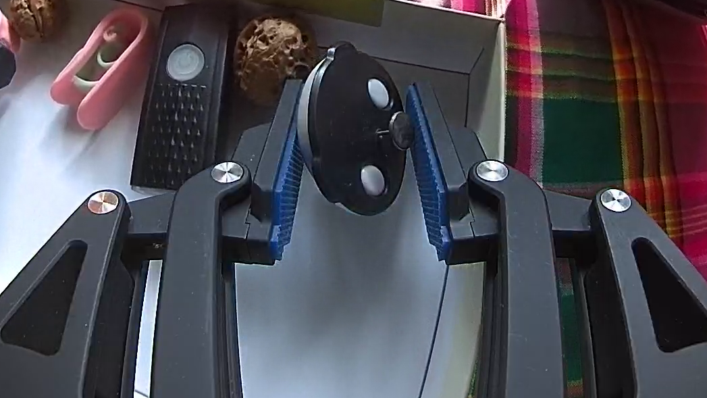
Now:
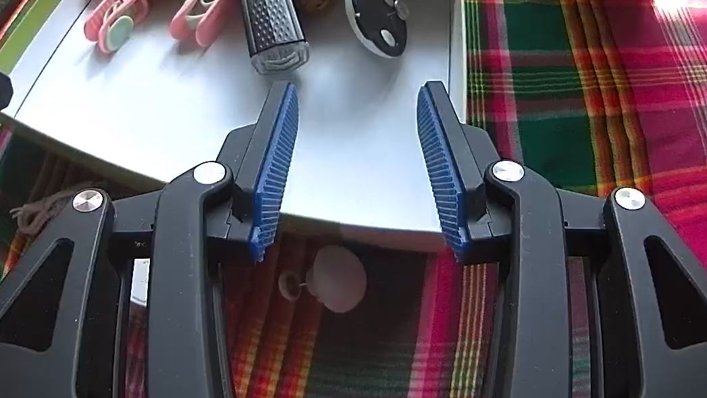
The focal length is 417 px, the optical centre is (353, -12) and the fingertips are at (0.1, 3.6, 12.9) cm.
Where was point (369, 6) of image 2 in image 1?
[341, 119]
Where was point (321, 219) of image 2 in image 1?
out of view
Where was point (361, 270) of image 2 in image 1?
out of view
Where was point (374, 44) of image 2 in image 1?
[343, 199]
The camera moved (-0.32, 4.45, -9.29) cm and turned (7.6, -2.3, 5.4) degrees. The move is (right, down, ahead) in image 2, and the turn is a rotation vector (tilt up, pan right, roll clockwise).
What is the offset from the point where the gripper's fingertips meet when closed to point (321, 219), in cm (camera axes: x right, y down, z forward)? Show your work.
Same point in image 1: out of view, so can't triangulate
Depth by eye ≈ 11.5 cm
Right of the camera ≈ -1.0 cm
Down from the camera ≈ 7.2 cm
From the fingertips = (right, down, depth) − fingertips = (-1.0, 7.2, 11.5) − (0.1, 3.6, 12.9) = (-1.1, 3.6, -1.4) cm
Would closing now pinch that exact spot? no
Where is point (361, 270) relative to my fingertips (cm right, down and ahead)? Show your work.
Same point in image 1: out of view, so can't triangulate
Depth by eye ≈ 12.2 cm
Right of the camera ≈ 0.3 cm
Down from the camera ≈ 9.9 cm
From the fingertips = (right, down, depth) − fingertips = (0.3, 9.9, 12.2) − (0.1, 3.6, 12.9) = (0.2, 6.3, -0.7) cm
Would closing now pinch that exact spot? no
